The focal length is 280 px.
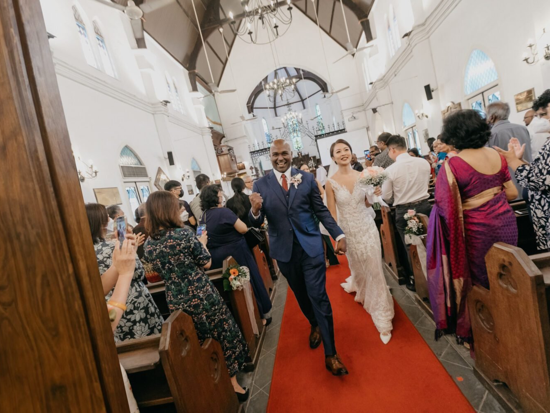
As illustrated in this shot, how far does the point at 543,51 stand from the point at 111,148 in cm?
989

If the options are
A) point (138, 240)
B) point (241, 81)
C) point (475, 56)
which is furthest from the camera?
point (241, 81)

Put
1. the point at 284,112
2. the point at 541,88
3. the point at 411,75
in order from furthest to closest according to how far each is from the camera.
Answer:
the point at 284,112 > the point at 411,75 > the point at 541,88

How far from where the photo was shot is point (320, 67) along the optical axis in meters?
18.4

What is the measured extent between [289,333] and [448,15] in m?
8.97

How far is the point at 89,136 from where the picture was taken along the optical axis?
7.26 meters

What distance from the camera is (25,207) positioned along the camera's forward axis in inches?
28.7

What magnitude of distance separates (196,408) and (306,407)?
3.06 feet

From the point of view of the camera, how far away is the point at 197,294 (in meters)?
2.25

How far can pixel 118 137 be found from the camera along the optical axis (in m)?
8.46

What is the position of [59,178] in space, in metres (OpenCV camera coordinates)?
(-0.57, -0.07, 0.78)

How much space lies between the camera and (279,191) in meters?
2.49

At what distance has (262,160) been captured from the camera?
991 inches

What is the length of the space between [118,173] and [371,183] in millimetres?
7570

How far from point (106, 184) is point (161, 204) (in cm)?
642

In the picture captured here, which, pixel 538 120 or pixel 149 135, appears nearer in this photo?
pixel 538 120

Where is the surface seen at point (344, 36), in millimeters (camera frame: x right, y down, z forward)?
(4206, -10212, 16851)

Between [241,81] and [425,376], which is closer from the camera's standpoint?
[425,376]

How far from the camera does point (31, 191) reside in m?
0.73

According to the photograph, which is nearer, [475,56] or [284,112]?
[475,56]

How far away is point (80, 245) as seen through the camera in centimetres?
80

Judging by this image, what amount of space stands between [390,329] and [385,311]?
17 cm

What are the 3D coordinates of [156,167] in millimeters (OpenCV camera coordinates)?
(-4311, -1445, 10535)
